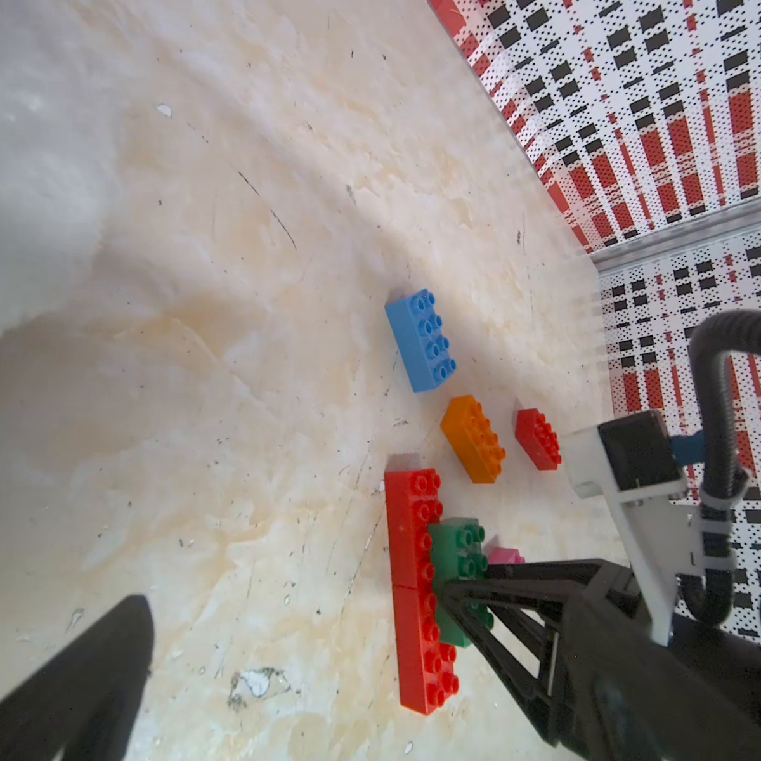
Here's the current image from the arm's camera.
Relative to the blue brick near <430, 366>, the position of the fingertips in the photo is lower.
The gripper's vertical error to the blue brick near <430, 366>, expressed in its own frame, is 4.2 cm down.
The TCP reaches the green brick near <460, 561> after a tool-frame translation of 6.1 cm right, 11.9 cm down and 11.8 cm forward.
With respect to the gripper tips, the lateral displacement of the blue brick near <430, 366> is 5.1 cm right.
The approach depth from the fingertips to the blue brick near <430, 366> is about 20.9 cm.
